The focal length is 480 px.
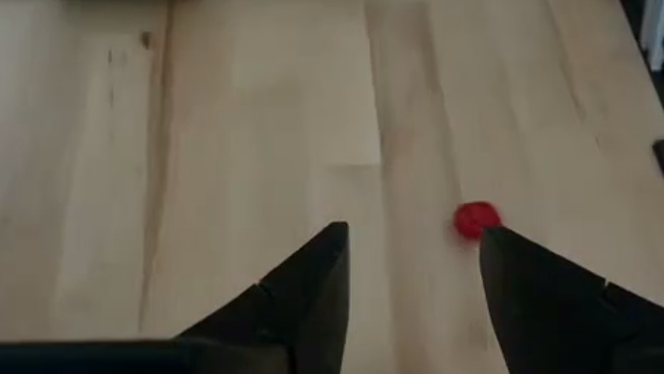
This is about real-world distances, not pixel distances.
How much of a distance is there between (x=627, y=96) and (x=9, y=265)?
1.302ft

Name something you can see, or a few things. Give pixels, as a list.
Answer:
- small red fruit (477, 220)

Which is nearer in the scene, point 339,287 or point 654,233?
point 339,287

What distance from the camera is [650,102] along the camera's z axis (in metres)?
0.31

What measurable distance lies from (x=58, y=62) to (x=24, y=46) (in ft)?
0.09

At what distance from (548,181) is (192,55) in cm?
24.8

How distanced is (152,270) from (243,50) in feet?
0.50

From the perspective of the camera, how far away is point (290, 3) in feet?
1.12

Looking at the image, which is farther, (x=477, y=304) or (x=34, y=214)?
(x=34, y=214)

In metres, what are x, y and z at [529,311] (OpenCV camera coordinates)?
(0.034, 0.021, 0.080)

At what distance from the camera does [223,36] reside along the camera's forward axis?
33.3 cm

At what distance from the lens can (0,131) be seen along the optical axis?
30.8 centimetres

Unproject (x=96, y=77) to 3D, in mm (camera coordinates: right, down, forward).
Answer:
(-153, -72, 322)

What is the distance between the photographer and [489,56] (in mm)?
324

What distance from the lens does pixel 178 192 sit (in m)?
0.29

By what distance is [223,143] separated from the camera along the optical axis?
302mm

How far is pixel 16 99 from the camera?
317 mm

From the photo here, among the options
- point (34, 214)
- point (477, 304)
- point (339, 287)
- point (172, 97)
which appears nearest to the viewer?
point (339, 287)
